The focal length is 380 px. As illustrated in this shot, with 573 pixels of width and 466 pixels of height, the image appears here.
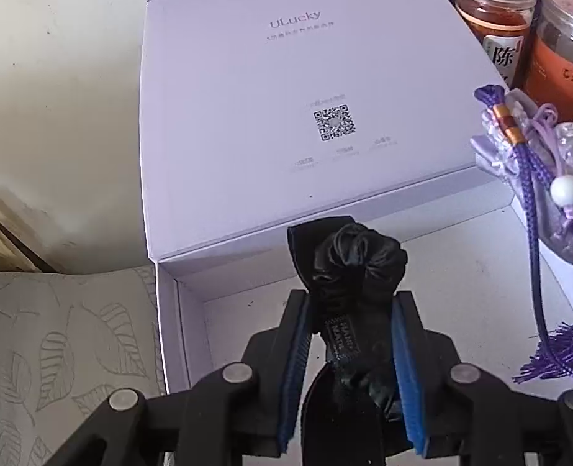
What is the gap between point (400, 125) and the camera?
0.192 m

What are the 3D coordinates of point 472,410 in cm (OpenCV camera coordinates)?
(3.6, 3.7, 6.5)

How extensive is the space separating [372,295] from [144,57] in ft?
0.746

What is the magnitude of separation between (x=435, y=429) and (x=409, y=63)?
8.02 inches

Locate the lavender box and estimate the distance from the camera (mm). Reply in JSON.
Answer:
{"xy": [183, 337], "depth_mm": 190}

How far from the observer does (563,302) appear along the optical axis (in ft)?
0.601

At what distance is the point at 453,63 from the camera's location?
0.200 meters

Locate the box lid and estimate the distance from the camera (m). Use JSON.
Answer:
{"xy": [295, 76], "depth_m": 0.211}

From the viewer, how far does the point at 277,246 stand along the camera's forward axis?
0.659 feet

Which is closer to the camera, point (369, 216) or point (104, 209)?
point (369, 216)

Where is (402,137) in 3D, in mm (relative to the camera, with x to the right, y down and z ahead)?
(61, -50, 190)

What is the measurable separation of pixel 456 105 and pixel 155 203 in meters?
0.176

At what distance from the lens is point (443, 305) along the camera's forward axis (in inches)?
8.00

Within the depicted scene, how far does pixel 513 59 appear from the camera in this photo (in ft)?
0.727

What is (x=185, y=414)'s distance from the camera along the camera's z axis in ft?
0.227

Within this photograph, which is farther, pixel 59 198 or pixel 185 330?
pixel 59 198

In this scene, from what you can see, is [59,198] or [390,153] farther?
[59,198]

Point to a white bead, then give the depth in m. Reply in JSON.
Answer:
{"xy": [566, 189], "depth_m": 0.067}

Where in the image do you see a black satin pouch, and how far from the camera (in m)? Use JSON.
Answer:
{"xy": [351, 294], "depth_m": 0.119}

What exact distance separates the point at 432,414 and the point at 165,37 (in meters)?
0.276

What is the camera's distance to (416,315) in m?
0.103
